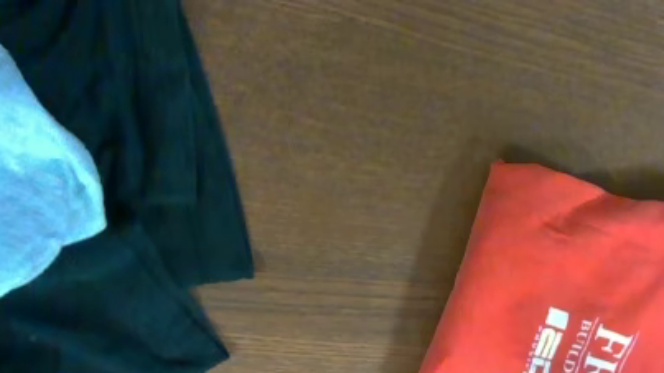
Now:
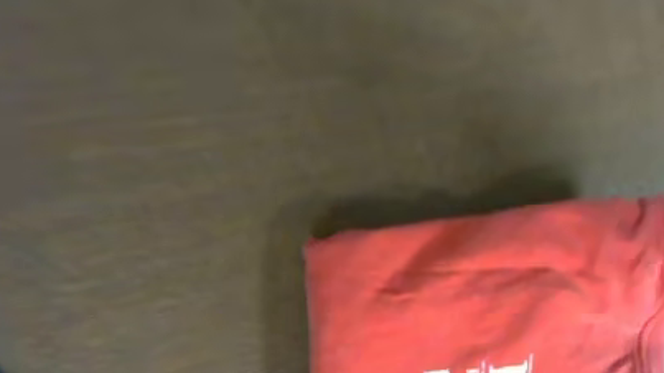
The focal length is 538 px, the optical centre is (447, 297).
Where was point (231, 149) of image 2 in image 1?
[472, 65]
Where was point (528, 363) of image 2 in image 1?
[632, 338]
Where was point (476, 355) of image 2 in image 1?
[595, 311]
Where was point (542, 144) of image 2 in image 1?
out of view
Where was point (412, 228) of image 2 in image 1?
[587, 184]
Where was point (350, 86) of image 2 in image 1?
[581, 54]
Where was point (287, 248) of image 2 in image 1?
[480, 164]
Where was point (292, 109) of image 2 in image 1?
[530, 53]
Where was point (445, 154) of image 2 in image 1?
[630, 141]
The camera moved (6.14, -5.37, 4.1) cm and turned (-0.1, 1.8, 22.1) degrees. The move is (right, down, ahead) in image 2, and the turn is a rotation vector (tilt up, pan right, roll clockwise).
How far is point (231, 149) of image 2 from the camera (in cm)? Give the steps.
Same point in image 1: (472, 65)
Lens distortion: small
Corrected for the turn = (472, 65) rotated by (0.1, -1.8, -22.1) degrees = (366, 74)
Disparity in x = 366 − 231 = 135 px
Pixels from centre = 366 − 447 = -81 px
Depth = (focal length × move right − pixels from centre × move ahead) / disparity = (538 × 6.14 − (-81) × 4.1) / 135 = (3303.32 − (-332.1)) / 135 = 3635.42 / 135 = 26.9 cm
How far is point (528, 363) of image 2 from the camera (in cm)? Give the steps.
Same point in image 1: (632, 338)
Lens distortion: small
Corrected for the turn = (632, 338) rotated by (0.1, -1.8, -22.1) degrees = (615, 268)
Disparity in y = 268 − 363 = -95 px
Pixels from centre = 268 − 297 = -29 px
Depth = (focal length × move down − pixels from centre × move ahead) / disparity = (538 × (-5.37) − (-29) × 4.1) / (-95) = (-2889.06 − (-118.9)) / (-95) = -2770.16 / (-95) = 29.2 cm
